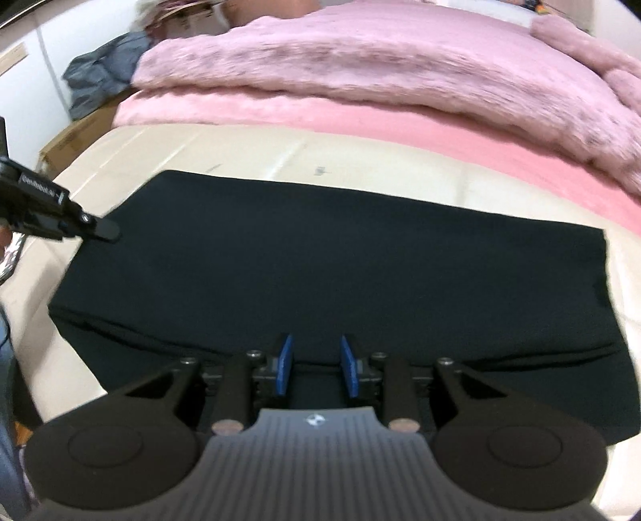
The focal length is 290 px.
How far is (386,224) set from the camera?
195mm

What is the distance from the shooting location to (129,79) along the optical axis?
0.995m

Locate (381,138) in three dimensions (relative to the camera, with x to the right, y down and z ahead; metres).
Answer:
(0.084, -0.167, 0.350)

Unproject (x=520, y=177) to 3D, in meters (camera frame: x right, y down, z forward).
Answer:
(0.240, -0.108, 0.279)

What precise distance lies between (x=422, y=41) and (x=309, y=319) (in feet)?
1.367

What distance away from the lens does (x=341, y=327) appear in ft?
0.497

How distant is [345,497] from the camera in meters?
0.037

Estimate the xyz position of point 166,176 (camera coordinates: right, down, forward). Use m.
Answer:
(-0.153, -0.096, 0.271)

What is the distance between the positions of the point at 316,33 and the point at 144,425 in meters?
0.521

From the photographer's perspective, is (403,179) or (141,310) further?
(403,179)

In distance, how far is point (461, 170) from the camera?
29.2 centimetres

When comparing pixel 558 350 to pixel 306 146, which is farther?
pixel 306 146

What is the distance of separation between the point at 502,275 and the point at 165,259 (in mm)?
225

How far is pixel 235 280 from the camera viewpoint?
7.02 inches

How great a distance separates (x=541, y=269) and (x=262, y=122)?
42.3cm

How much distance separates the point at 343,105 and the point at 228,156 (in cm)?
18.2

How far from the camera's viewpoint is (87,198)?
14.90 inches

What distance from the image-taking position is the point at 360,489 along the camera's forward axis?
0.126ft

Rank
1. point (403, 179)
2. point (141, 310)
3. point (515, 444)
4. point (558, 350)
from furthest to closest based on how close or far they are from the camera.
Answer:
1. point (403, 179)
2. point (141, 310)
3. point (558, 350)
4. point (515, 444)

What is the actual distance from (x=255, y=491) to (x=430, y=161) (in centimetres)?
34.1

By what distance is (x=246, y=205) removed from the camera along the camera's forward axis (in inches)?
8.77

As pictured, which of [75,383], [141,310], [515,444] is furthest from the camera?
[75,383]

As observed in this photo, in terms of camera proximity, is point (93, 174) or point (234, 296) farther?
point (93, 174)
